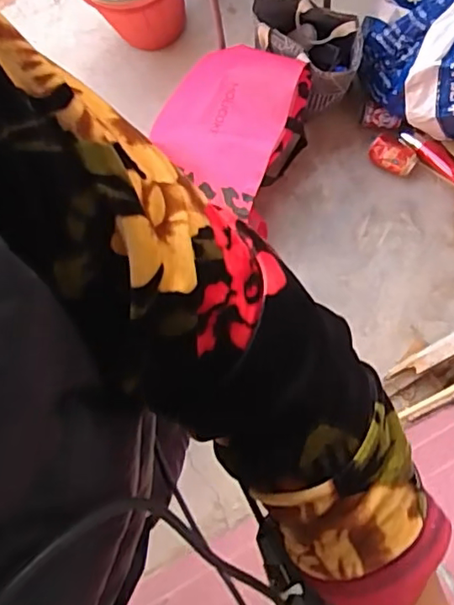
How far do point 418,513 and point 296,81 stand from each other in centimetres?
100.5

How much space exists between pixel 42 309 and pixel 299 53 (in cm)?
111.4

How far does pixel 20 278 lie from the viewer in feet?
0.55

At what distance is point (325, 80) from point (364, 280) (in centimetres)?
46.7

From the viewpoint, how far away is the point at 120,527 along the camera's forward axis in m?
0.27

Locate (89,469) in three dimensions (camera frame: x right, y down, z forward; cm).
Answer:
(-5.4, 6.4, 25.3)

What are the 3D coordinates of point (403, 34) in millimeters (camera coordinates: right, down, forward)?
(372, -566, 1082)

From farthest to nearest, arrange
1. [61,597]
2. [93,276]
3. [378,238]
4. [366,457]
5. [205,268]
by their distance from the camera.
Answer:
[378,238] > [366,457] > [61,597] > [205,268] > [93,276]

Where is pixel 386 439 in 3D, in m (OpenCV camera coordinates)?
(0.085, 0.070, 0.311)

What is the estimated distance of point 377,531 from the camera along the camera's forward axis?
1.009ft

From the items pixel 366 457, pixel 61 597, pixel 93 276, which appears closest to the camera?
pixel 93 276

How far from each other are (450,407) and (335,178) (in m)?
0.57

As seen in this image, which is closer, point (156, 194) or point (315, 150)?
point (156, 194)

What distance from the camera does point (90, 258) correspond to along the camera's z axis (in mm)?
196

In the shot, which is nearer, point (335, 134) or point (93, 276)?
point (93, 276)

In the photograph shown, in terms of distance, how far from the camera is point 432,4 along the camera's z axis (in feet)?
3.38

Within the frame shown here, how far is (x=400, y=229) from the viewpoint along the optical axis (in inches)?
51.01

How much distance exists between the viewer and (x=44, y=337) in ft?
0.60

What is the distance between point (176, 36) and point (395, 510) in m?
1.37

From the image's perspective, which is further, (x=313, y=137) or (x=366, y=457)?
(x=313, y=137)

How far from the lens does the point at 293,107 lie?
119.9cm

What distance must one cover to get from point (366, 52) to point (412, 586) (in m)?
1.13

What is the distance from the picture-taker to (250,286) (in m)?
0.26
